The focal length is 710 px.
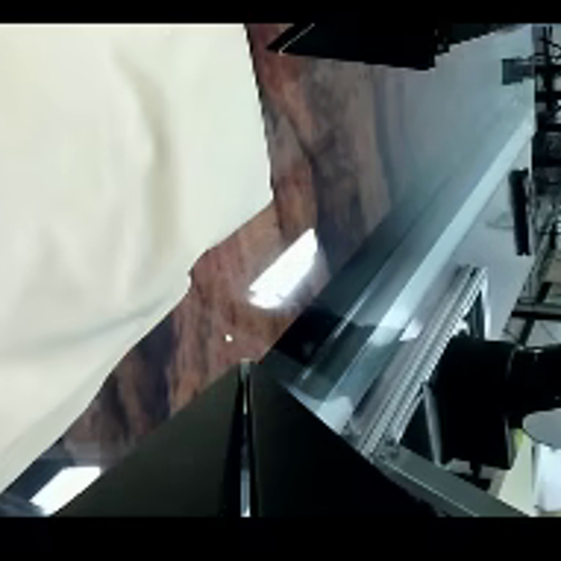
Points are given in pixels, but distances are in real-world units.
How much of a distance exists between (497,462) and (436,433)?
0.073 metres

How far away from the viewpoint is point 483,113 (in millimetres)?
943

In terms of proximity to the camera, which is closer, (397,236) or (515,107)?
(397,236)

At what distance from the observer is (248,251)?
485mm

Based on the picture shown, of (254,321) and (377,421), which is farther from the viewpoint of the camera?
(377,421)

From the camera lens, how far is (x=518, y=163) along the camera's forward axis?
1.096 m

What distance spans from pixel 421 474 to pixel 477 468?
26.8cm

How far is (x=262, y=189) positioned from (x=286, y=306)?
99 millimetres

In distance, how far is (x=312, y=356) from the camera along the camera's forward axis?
584 mm

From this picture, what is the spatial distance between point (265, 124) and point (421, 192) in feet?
1.081

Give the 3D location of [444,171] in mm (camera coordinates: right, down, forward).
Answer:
(193, -128, 840)

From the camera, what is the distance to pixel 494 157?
0.981 meters

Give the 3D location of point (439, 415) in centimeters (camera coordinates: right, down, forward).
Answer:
(17.2, 14.7, 77.6)

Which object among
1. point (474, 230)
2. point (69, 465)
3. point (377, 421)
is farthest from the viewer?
point (474, 230)

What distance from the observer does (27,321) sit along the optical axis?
316 mm

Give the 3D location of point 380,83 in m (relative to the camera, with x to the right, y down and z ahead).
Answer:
(0.092, -0.181, 0.654)

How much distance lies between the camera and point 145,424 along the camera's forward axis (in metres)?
0.404

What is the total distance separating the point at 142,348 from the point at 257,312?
12.3 cm

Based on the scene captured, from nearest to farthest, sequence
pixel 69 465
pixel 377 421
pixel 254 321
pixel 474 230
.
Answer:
1. pixel 69 465
2. pixel 254 321
3. pixel 377 421
4. pixel 474 230

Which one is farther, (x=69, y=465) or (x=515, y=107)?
(x=515, y=107)

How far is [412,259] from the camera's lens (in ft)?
2.462

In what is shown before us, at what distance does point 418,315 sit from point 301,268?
0.891 feet

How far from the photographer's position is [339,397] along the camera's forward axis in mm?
603
